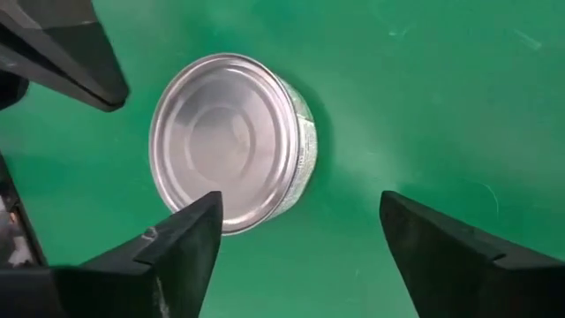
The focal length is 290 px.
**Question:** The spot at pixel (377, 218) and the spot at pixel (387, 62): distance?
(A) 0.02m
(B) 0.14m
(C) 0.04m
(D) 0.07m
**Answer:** (D)

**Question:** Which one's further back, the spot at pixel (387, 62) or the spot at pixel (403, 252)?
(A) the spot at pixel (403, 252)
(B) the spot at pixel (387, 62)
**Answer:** (B)

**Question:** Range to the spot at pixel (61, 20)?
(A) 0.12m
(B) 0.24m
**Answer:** (A)

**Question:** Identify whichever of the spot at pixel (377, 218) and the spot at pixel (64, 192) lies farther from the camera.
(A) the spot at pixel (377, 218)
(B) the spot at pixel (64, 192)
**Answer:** (B)

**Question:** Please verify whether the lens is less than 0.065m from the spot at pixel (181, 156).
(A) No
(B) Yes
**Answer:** (A)

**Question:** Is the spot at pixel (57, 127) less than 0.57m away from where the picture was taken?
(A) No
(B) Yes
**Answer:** (B)

